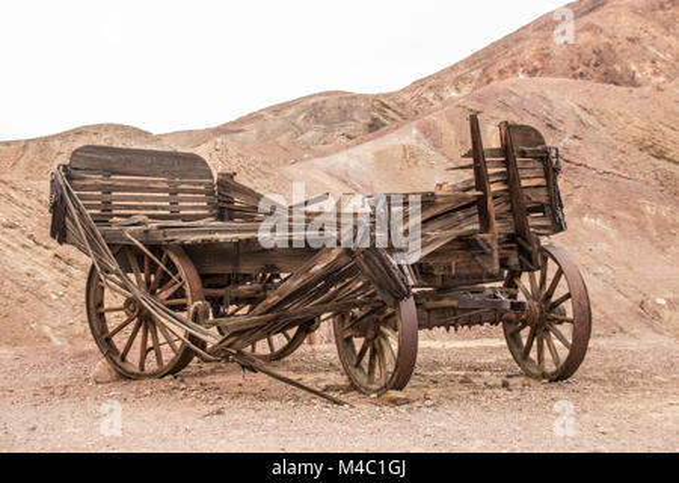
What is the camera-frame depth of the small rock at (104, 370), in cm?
703.1
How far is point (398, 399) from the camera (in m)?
5.188
